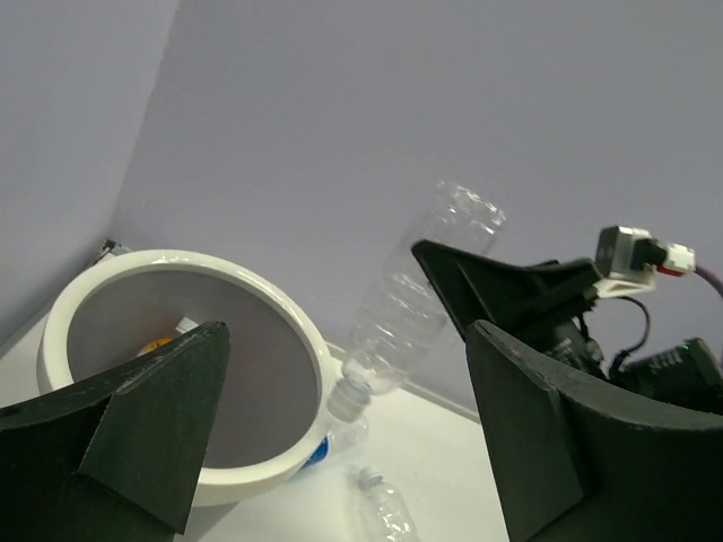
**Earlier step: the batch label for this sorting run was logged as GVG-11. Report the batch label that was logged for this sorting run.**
GVG-11

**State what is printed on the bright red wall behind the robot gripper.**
The wall is plain grey, not red.

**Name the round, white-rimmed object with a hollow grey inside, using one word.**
Bin

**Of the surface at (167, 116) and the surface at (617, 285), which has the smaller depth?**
The nearer one is the surface at (617, 285).

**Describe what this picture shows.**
A black robot gripper holds a clear plastic bottle beside a white-rimmed container, with more bottles lying on a white surface.

